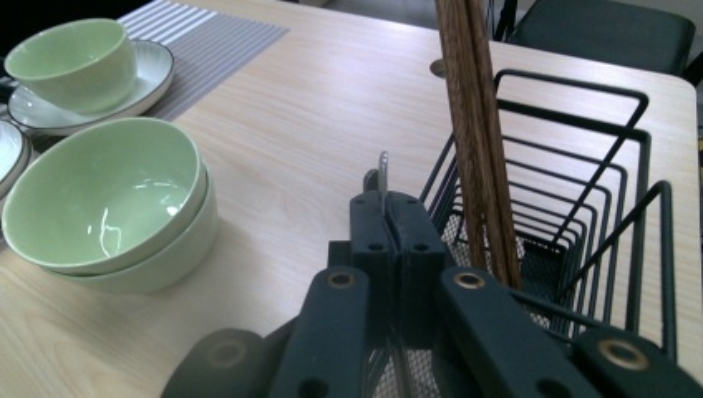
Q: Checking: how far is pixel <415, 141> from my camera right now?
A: About 0.360 m from the camera.
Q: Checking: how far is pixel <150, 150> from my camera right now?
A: About 0.277 m from the camera.
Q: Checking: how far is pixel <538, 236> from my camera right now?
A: About 0.280 m from the camera.
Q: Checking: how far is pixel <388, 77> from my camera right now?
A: About 0.435 m from the camera.
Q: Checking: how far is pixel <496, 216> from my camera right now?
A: About 0.181 m from the camera.
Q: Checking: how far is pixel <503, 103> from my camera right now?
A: About 0.184 m from the camera.
